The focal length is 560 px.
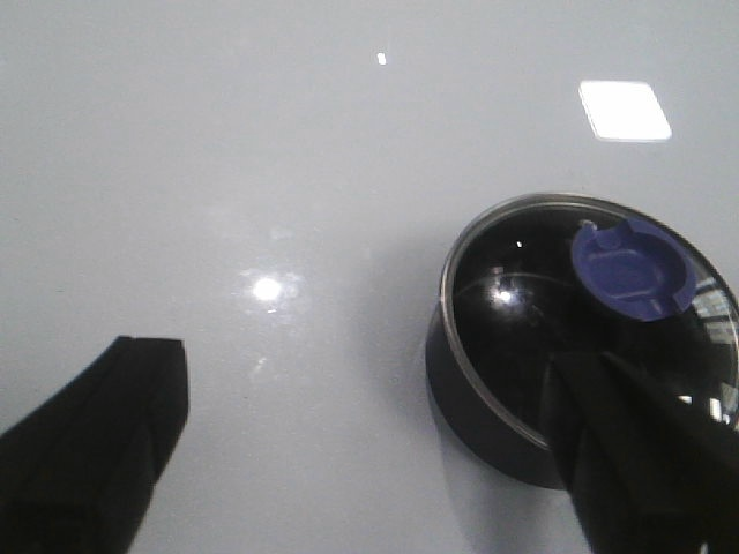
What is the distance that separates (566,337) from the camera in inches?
12.40

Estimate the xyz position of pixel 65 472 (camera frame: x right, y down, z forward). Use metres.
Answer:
(-0.046, 0.033, 0.086)

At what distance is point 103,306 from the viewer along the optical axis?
396 mm

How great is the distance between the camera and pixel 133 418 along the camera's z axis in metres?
0.097

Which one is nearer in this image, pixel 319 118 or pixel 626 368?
pixel 626 368

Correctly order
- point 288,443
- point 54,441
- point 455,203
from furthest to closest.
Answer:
point 455,203 → point 288,443 → point 54,441

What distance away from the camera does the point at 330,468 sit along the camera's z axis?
34.7 cm

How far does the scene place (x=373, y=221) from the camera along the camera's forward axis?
460mm

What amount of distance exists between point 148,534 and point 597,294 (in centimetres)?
27.4

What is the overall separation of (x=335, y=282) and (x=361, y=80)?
236 mm

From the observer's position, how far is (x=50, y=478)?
8.5 centimetres

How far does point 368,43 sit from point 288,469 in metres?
0.433

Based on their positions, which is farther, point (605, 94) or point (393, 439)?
point (605, 94)

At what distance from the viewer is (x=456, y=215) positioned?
1.541 ft

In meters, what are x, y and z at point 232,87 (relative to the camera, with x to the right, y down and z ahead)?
(-0.130, -0.155, 0.536)

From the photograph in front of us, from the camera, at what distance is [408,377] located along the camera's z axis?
1.262 feet

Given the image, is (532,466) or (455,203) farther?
(455,203)

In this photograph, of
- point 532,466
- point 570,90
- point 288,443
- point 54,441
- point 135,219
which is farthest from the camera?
point 570,90

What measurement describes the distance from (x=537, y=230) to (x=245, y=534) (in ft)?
0.853

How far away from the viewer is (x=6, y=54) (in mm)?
535

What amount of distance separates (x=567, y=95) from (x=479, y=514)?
0.412m

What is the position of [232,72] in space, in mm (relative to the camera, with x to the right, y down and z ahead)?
(-133, -173, 549)

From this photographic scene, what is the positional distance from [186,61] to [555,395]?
532 millimetres
